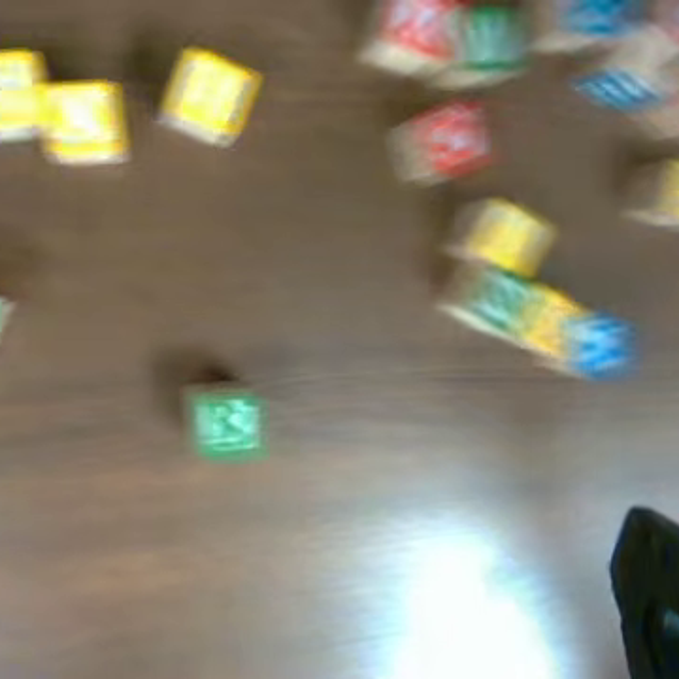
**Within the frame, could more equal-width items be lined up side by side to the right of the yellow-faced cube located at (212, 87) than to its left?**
Yes

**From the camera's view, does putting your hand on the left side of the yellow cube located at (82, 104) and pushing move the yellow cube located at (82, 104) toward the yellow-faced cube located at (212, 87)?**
Yes

